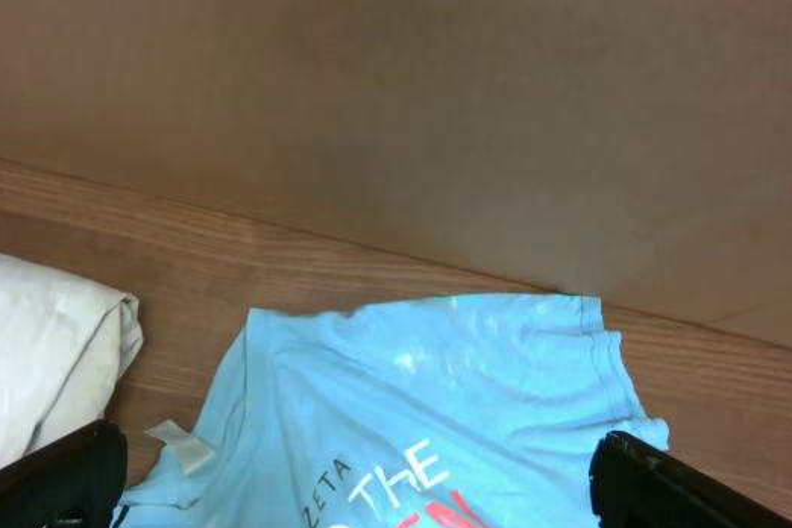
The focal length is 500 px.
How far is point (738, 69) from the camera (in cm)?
19.8
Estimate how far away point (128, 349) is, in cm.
36.4
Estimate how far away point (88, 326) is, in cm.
33.3
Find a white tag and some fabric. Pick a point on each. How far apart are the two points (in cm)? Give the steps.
White tag: at (190, 449), depth ≈ 37.3 cm
Fabric: at (407, 418), depth ≈ 40.6 cm
Gap across the image ≈ 16.8 cm
Depth gap = 40.6 - 37.3 = 3.3 cm
Straight-line distance = sqrt(gap across the image^2 + depth gap^2) = sqrt(16.8^2 + 3.3^2) = 17.1 cm
